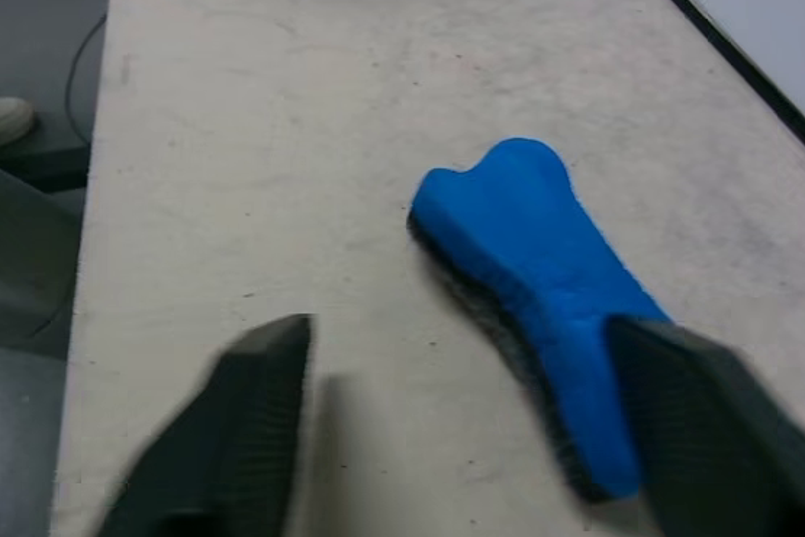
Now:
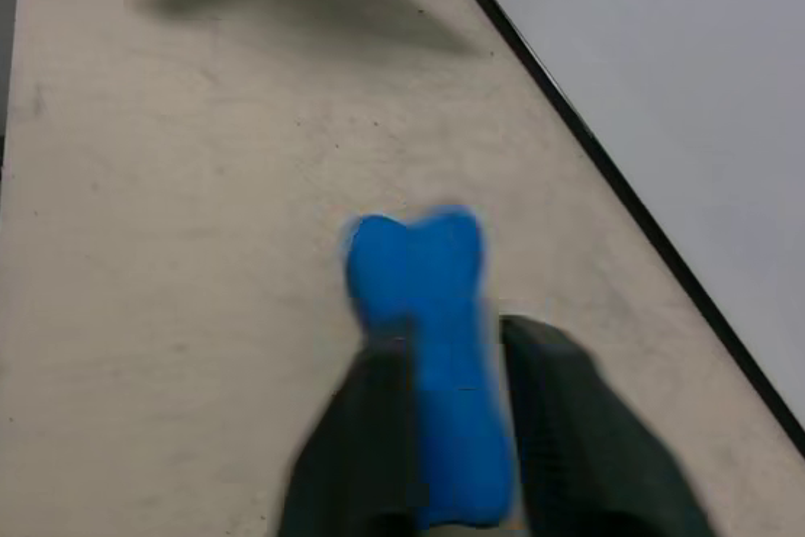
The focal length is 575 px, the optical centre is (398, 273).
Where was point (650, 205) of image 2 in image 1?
[802, 117]
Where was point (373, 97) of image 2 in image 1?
[457, 29]
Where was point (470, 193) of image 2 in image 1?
[568, 122]
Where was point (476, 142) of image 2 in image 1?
[576, 66]
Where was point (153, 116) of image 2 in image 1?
[230, 72]
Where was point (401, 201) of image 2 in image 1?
[485, 135]
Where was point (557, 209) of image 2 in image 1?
[677, 133]
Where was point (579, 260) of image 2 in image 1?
[704, 190]
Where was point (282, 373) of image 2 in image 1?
[349, 321]
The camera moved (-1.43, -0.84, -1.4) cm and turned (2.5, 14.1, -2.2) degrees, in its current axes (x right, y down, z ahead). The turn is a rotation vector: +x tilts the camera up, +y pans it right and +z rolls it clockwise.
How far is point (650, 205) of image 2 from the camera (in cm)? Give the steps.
Same point in image 1: (802, 117)
Lens distortion: small
Corrected for the turn = (802, 117) rotated by (-2.5, -14.1, 2.2) degrees = (620, 172)
Shift in y = 172 − 205 = -33 px
Pixels from centre = 172 − 273 = -101 px
Depth = (focal length × move down − pixels from centre × move ahead) ÷ shift = (575 × (-0.84) − (-101) × (-1.4)) ÷ (-33) = (-483 − 141.4) ÷ (-33) = -624.4 ÷ (-33) = 18.9 cm
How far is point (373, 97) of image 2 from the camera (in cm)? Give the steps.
Same point in image 1: (457, 29)
Lens distortion: small
Corrected for the turn = (457, 29) rotated by (-2.5, -14.1, 2.2) degrees = (324, 57)
Shift in x = 324 − 373 = -49 px
Pixels from centre = 324 − 398 = -74 px
Depth = (focal length × move right − pixels from centre × move ahead) ÷ shift = (575 × (-1.43) − (-74) × (-1.4)) ÷ (-49) = (-822.25 − 103.6) ÷ (-49) = -925.85 ÷ (-49) = 18.9 cm
